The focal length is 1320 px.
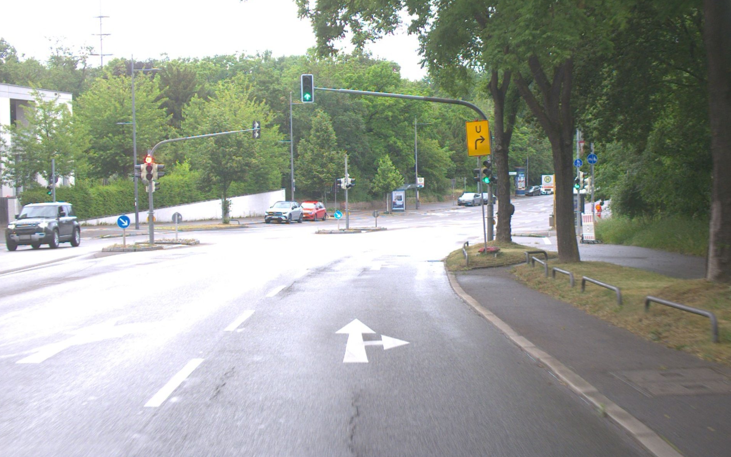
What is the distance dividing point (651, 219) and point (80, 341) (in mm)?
32948

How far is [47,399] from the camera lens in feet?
35.4

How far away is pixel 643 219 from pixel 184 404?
35955 mm

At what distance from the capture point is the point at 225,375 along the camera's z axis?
39.9 feet

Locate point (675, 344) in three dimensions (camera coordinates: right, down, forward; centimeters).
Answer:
(327, 121, 1398)

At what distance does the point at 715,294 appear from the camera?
16.1m

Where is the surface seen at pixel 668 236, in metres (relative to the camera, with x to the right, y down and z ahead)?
(8.82, 0.22, 38.50)

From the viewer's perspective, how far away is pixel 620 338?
600 inches

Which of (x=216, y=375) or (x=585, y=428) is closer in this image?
(x=585, y=428)

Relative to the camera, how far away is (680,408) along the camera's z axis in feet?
32.3

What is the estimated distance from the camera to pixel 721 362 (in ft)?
39.7

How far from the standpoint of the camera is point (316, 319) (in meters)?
18.2

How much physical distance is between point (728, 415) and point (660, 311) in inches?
254

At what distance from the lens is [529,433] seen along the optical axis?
9088 millimetres

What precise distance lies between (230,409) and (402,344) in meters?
5.12

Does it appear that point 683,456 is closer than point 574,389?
Yes

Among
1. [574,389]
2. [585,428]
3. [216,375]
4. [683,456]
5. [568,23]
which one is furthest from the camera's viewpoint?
[568,23]

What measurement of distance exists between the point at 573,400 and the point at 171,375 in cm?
388

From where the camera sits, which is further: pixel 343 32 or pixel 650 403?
pixel 343 32

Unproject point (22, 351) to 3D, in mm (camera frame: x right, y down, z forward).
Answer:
(-3689, 1318, 14233)

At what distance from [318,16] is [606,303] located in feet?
48.4

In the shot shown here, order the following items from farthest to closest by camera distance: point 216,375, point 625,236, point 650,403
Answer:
point 625,236 → point 216,375 → point 650,403

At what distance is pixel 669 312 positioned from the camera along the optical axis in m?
15.8
